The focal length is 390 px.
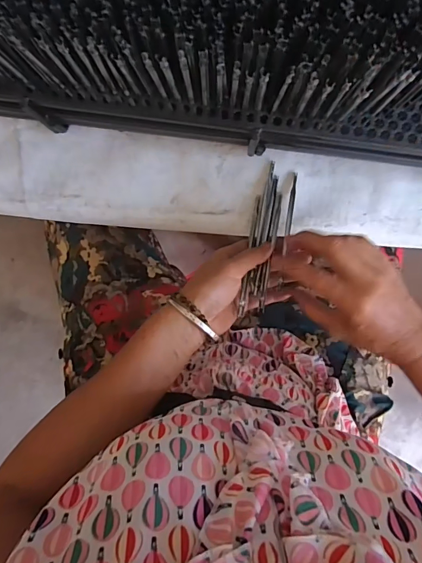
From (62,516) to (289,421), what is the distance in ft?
0.573

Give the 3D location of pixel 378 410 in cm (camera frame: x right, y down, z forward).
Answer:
(20.4, 15.7, 48.1)

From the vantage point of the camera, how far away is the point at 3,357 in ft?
3.535

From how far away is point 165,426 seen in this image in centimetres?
28.3

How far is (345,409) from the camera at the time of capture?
1.468 ft

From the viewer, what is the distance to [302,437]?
0.297 m

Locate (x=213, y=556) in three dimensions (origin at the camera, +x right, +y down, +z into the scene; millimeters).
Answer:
(1, 139, 200)

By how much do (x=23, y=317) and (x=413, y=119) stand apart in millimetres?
1025

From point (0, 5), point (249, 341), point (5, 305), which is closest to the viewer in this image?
point (0, 5)

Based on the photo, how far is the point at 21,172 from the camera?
42.8cm

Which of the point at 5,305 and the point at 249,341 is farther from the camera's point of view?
the point at 5,305

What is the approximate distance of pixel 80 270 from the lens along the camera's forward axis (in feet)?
1.636

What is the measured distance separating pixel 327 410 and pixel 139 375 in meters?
0.201

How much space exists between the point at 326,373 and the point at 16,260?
905 mm

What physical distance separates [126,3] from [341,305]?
0.903 feet

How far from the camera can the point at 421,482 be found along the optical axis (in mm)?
278

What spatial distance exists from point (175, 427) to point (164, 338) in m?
0.091

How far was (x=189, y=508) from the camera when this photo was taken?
0.753 feet

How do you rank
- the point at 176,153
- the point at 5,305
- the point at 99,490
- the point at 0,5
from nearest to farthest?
the point at 99,490
the point at 0,5
the point at 176,153
the point at 5,305

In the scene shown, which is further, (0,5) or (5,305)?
(5,305)

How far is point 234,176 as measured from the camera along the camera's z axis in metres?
0.423

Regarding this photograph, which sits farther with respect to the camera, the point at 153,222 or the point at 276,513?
the point at 153,222

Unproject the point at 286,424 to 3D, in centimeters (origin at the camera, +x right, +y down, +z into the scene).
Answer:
(6.0, 11.3, 31.3)
